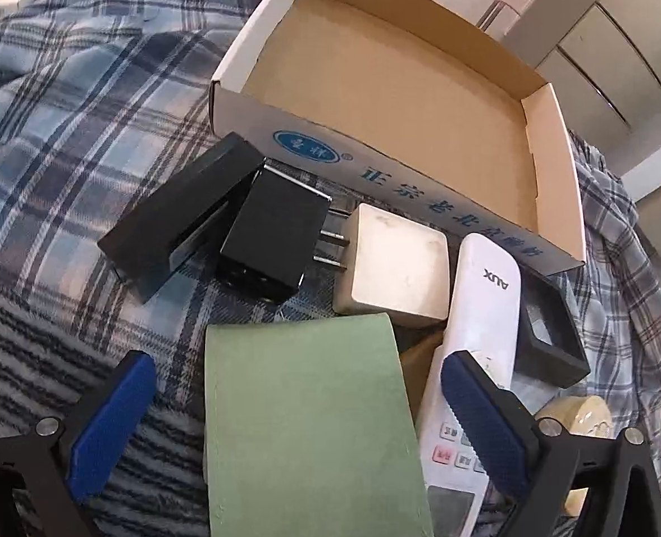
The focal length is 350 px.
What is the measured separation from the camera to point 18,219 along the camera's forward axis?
0.103m

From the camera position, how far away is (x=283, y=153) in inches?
6.11

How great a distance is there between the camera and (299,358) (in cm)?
11.6

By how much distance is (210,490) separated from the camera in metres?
0.087

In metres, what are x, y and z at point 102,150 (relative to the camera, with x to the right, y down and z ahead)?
(-0.108, -0.056, 0.131)

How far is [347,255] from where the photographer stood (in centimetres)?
14.5

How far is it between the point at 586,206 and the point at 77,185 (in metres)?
0.413

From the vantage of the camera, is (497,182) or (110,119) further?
(497,182)

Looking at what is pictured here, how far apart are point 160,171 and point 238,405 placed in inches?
4.25

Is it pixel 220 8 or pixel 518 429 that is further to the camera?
pixel 220 8

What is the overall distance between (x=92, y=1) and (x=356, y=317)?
25.4 centimetres

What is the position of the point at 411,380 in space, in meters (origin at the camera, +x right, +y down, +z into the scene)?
(0.033, 0.045, 0.131)

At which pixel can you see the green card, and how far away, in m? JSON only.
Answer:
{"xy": [311, 447], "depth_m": 0.101}

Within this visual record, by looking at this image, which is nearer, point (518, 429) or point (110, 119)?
point (518, 429)

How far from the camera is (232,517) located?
8.3 cm

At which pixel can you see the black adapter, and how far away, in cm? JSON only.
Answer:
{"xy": [269, 237], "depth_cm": 11.8}

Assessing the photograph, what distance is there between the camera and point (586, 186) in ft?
0.921

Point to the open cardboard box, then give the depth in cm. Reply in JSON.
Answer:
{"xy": [547, 167], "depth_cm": 23.3}

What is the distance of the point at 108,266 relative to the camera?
11.7cm

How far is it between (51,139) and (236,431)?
0.159 meters
